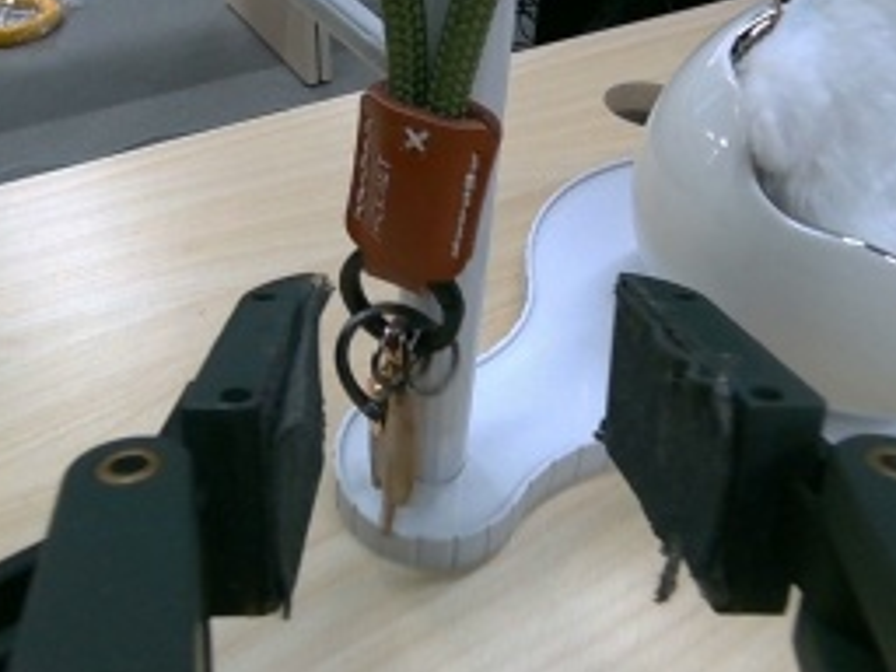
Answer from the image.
Q: Can you estimate how wide the orange leather tag actually is in cm?
A: 2.3 cm
